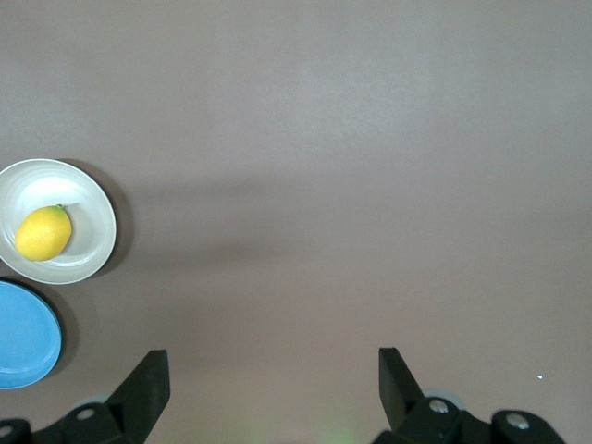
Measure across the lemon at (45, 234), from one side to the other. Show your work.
Physical span ≈ 6.5 cm
Edges: (27, 216), (61, 250)
Span in the image = √((61 - 27)² + (250 - 216)²) = 48 px
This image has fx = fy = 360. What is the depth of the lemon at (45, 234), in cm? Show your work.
Depth = focal length × physical span / span in the image = 360 × 6.5 / 48 = 48.8 cm
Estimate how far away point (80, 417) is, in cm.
10.1
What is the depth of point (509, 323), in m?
0.63
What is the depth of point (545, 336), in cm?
64.0
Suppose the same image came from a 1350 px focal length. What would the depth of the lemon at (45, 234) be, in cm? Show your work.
Depth = focal length × physical span / span in the image = 1350 × 6.5 / 48 = 182.8 cm
